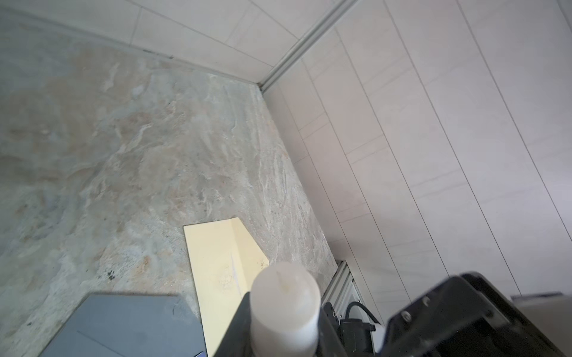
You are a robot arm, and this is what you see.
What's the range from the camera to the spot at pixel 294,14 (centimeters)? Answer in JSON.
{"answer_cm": 57.0}
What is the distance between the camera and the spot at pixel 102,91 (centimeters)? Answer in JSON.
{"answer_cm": 35.3}
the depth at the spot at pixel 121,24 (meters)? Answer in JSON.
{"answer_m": 0.404}
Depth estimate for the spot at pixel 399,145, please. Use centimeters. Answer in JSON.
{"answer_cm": 61.7}
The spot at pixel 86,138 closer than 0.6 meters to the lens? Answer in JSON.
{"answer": true}
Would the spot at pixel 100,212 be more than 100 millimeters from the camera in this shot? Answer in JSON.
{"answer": true}
